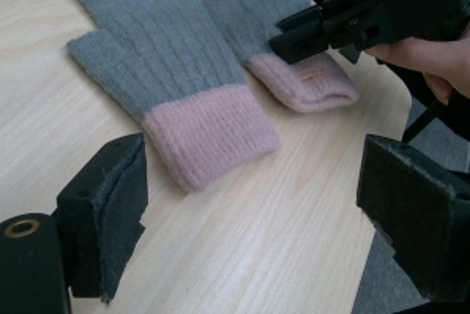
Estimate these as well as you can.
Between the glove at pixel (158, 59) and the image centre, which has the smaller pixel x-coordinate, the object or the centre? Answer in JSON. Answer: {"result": "the object"}
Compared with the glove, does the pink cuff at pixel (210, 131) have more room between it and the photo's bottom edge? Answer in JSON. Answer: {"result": "no"}
